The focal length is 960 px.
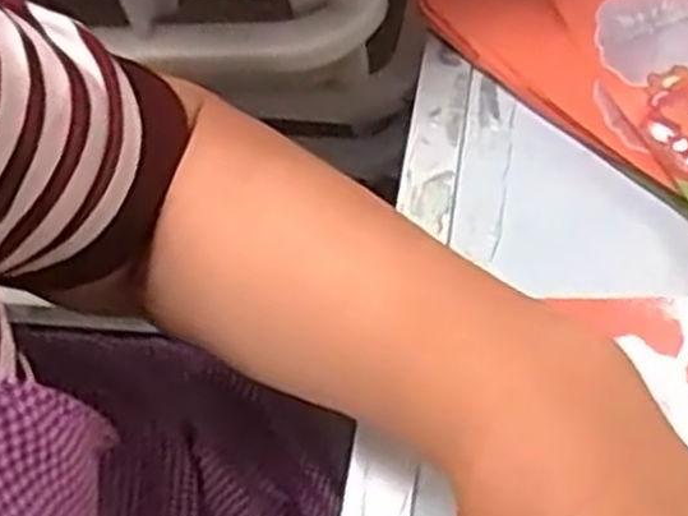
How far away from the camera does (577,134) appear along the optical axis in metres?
0.423

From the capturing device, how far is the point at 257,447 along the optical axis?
1.480ft

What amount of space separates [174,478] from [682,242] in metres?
0.224

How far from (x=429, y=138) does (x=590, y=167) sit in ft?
0.247

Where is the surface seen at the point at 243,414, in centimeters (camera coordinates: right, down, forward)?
(-4.1, 6.8, 45.7)

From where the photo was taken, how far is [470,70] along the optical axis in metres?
0.452

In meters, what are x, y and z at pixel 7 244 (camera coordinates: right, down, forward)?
(-0.091, -0.005, 0.295)

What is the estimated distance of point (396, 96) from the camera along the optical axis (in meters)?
0.519

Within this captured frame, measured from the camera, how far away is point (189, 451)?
398mm

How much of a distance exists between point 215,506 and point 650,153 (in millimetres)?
223

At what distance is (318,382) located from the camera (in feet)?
0.973

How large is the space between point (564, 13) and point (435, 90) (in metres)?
0.073

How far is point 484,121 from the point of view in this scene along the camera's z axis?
17.37 inches

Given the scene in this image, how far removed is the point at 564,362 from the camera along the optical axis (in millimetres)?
232

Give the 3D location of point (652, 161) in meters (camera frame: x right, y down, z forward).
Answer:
(0.132, -0.041, 0.395)

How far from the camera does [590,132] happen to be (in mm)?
415

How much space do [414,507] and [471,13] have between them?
0.234m
